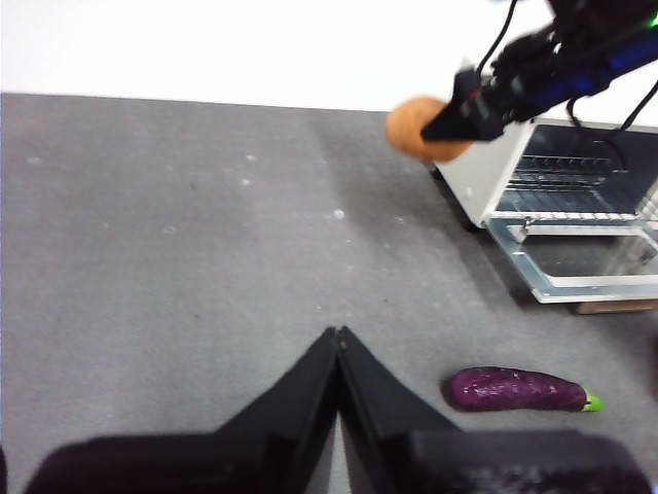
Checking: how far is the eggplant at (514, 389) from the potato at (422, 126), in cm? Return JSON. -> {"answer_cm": 27.8}
